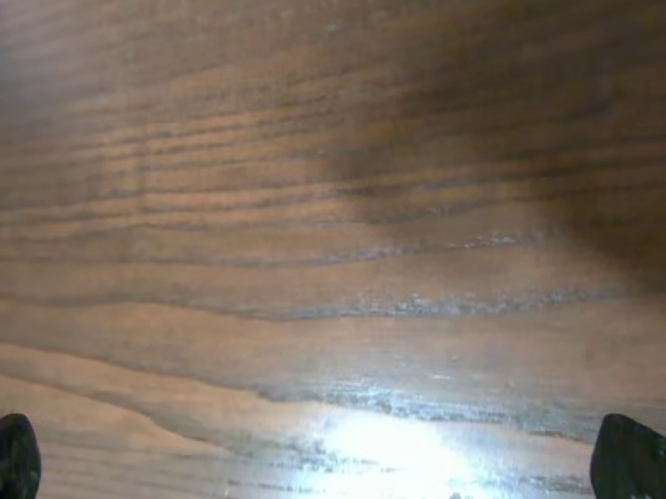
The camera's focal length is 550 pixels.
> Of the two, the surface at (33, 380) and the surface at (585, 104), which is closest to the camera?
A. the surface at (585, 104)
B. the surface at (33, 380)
A. the surface at (585, 104)
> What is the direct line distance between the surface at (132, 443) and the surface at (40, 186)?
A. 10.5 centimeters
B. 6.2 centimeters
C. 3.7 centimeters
A. 10.5 centimeters
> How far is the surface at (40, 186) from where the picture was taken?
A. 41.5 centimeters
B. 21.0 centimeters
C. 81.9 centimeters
B. 21.0 centimeters
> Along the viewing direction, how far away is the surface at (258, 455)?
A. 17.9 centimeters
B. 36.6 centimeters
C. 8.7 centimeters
A. 17.9 centimeters
